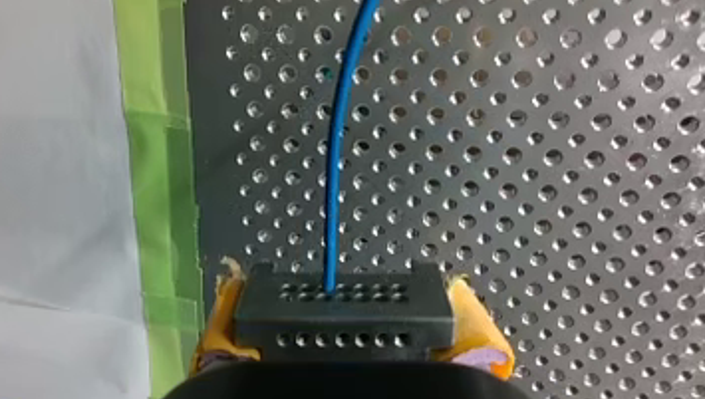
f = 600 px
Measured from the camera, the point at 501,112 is 0.309 m away.
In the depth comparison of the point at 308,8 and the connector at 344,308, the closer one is the connector at 344,308.
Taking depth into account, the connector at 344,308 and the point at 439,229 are 0.234 m apart.
